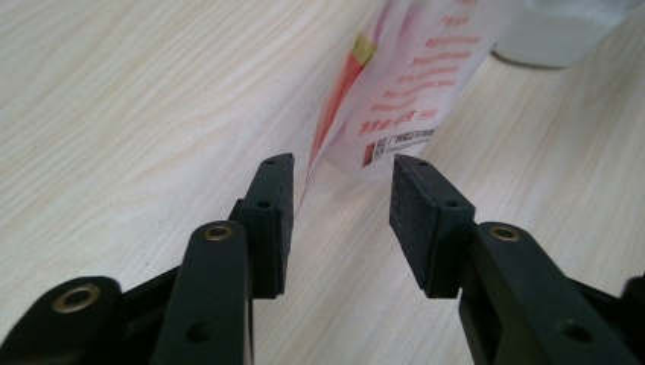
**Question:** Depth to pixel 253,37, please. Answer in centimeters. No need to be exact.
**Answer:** 23 cm.

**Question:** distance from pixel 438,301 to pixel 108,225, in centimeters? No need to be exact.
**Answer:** 18 cm.

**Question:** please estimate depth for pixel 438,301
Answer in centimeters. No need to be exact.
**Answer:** 17 cm.

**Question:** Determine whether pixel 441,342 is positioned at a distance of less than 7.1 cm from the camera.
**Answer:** No.

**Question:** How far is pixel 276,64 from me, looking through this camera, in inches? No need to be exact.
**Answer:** 9 in.

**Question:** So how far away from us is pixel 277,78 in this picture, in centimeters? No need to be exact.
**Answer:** 22 cm.

